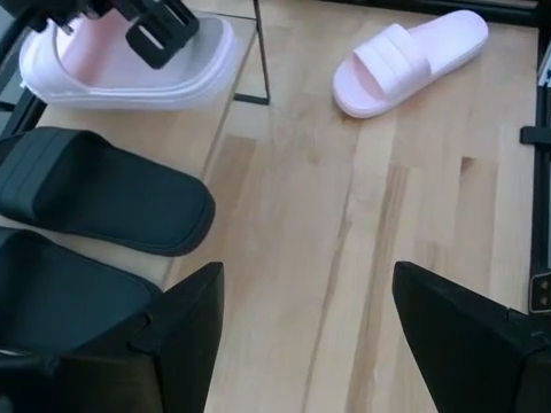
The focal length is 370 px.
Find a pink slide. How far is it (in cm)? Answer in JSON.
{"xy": [398, 62], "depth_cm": 50.1}
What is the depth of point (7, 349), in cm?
28.7
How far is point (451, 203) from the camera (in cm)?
48.6
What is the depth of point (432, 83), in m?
0.554
